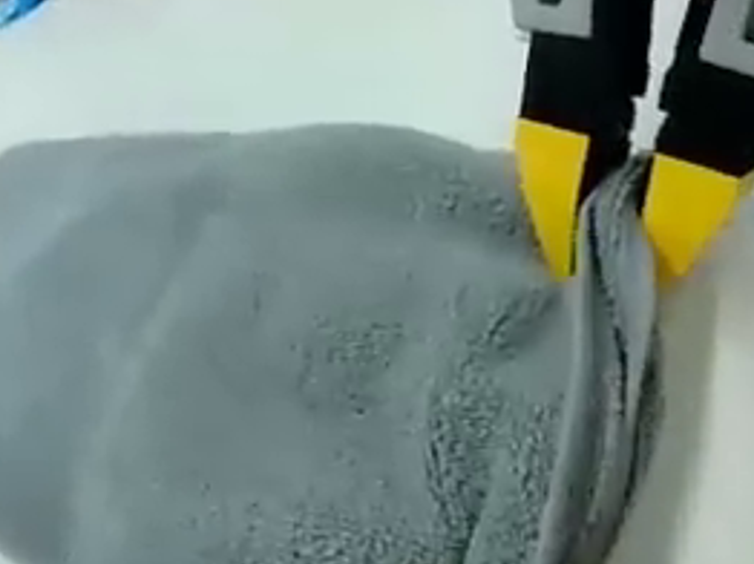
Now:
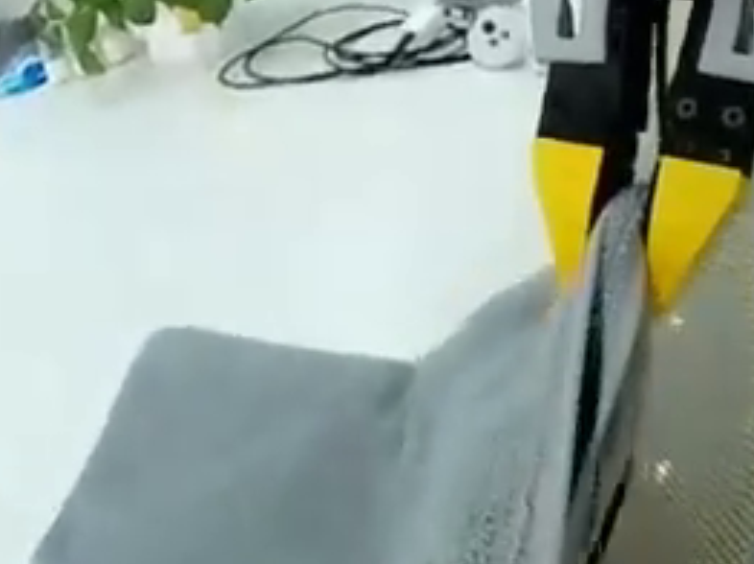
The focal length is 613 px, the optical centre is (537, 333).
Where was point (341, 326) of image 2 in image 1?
[452, 118]
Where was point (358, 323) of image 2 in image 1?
[477, 112]
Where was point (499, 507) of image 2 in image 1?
moved
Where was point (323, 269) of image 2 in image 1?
[412, 61]
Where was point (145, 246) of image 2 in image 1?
[160, 90]
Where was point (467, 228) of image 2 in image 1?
hidden
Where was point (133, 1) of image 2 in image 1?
out of view
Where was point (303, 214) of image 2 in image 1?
[373, 15]
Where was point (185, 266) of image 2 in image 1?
[214, 96]
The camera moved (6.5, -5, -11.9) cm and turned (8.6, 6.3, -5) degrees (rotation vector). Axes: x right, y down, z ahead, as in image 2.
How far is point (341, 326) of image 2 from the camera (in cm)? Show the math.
Same point in image 1: (452, 118)
Lens distortion: too large to triangulate
Estimated depth ≈ 35.6 cm
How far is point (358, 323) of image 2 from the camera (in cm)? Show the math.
Same point in image 1: (477, 112)
Lens distortion: too large to triangulate
Estimated depth ≈ 36.0 cm
